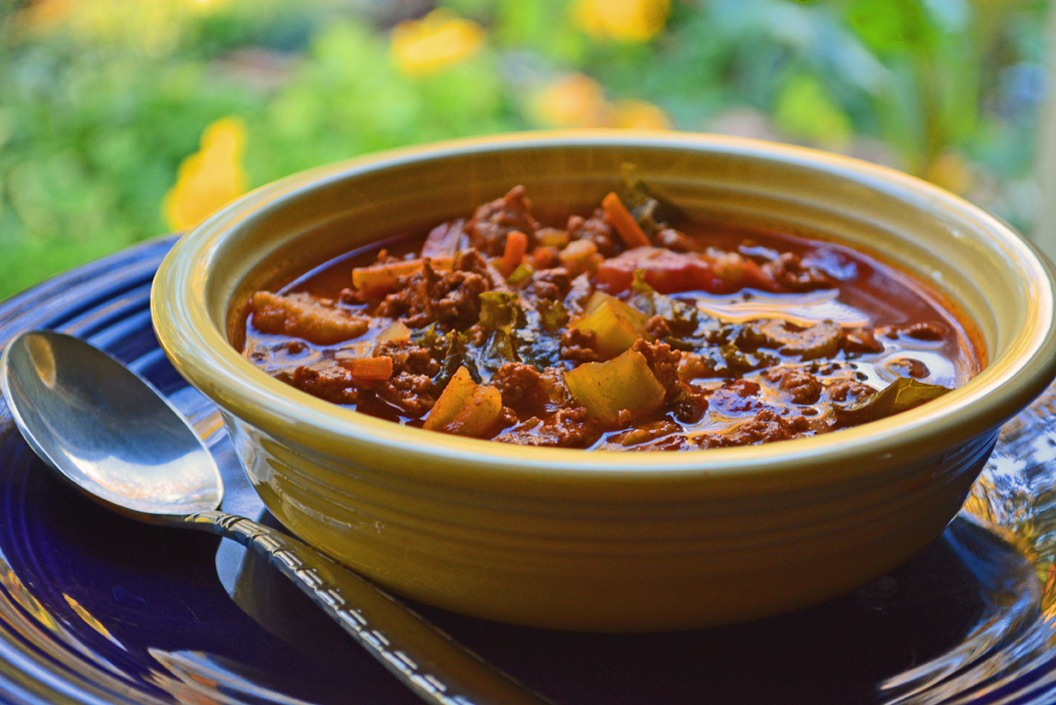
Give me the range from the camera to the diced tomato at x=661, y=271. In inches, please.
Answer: 10.5
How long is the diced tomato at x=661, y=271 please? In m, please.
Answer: 0.025
